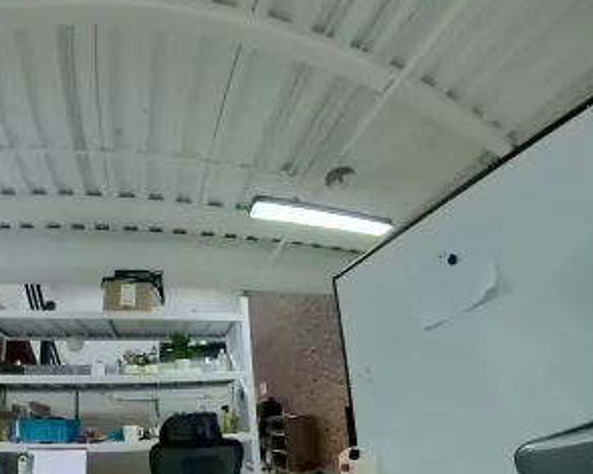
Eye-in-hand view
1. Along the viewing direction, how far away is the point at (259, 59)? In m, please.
1.68 m
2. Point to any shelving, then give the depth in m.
(13, 382), 1.25 m
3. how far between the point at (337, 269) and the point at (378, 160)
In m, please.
1.44 m
